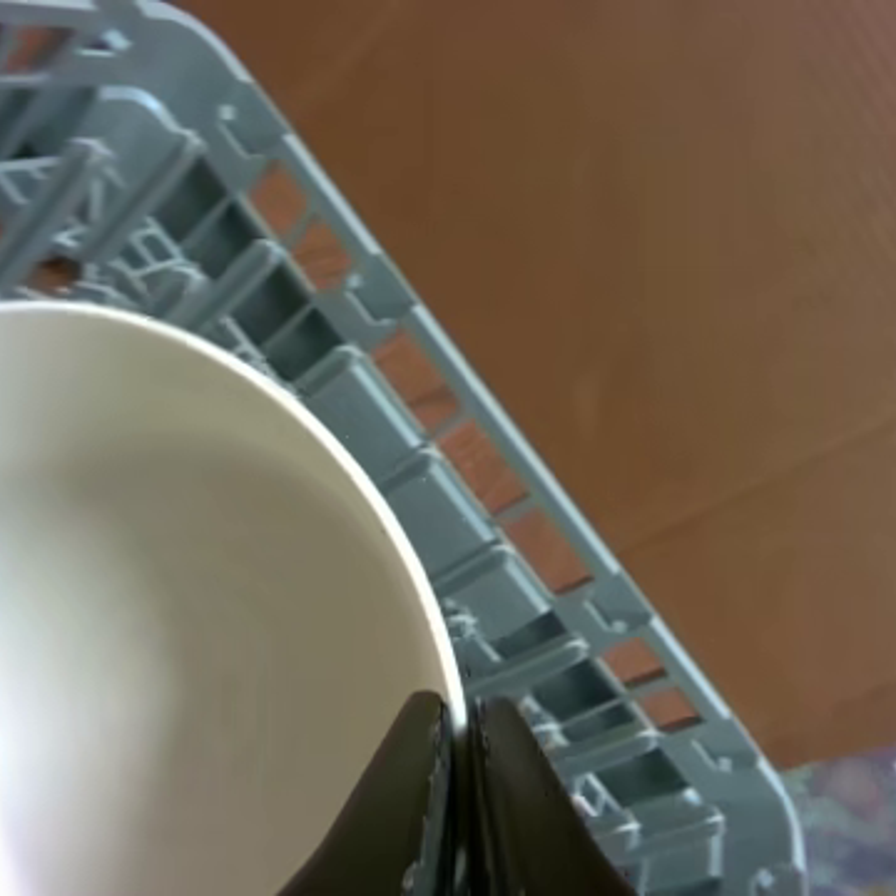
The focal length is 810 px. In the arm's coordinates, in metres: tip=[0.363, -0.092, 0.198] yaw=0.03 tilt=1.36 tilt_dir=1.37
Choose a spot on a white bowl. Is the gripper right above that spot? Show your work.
White bowl: pixel (58, 638)
Where the gripper would land: (179, 868)
Offset right in the image ~ -0.029 m
Offset up in the image ~ 0.029 m
Image right, in the arm's axes = (cos(yaw), sin(yaw)) = (cos(0.03), sin(0.03)) = (1.000, 0.030)
Image up, in the arm's axes = (-sin(yaw), cos(yaw)) = (-0.030, 1.000)
Move = offset right * image right + offset up * image up = -0.029 * (1.000, 0.030) + 0.029 * (-0.030, 1.000) = (-0.030, 0.028) m
New position = tip + move = (0.363, -0.092) + (-0.030, 0.028) = (0.333, -0.064) m
Length of the move = sqrt((-0.030)**2 + 0.028**2) = 0.041 m
Lined up (within 0.02 m)? 0.041 >= 0.02, so no
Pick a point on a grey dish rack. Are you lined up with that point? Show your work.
Grey dish rack: pixel (58, 113)
Where the gripper would land: (179, 868)
Offset right in the image ~ -0.093 m
Offset up in the image ~ 0.295 m
Image right, in the arm's axes = (cos(yaw), sin(yaw)) = (cos(0.03), sin(0.03)) = (1.000, 0.030)
Image up, in the arm's axes = (-sin(yaw), cos(yaw)) = (-0.030, 1.000)
Move = offset right * image right + offset up * image up = -0.093 * (1.000, 0.030) + 0.295 * (-0.030, 1.000) = (-0.102, 0.292) m
New position = tip + move = (0.363, -0.092) + (-0.102, 0.292) = (0.261, 0.200) m
Length of the move = sqrt((-0.102)**2 + 0.292**2) = 0.309 m
Lined up (within 0.02 m)? 0.309 >= 0.02, so no
